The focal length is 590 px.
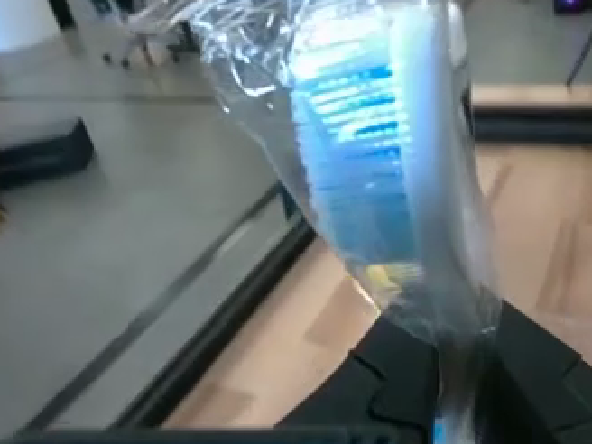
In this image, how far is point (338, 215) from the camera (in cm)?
8.4

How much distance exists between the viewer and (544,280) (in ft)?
1.442

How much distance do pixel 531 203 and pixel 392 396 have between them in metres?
0.514

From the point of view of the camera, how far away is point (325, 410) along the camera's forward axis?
0.062 m

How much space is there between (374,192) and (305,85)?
1.7cm

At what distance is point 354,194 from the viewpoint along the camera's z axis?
0.082m

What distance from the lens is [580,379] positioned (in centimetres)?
6.5

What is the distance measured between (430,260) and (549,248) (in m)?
0.437

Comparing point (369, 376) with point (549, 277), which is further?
point (549, 277)

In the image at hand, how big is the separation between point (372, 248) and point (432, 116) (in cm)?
2.1

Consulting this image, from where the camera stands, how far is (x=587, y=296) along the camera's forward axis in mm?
416

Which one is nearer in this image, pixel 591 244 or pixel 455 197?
pixel 455 197

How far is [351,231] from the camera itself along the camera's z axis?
0.084 meters

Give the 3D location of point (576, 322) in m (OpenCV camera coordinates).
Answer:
(0.201, 0.072, 0.395)

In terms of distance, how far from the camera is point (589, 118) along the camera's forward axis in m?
0.609

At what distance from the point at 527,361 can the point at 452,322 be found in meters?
0.015

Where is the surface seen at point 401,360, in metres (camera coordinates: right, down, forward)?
(0.014, 0.018, 0.074)

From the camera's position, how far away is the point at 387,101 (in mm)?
77

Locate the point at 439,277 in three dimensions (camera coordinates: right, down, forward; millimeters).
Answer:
(21, 8, 82)
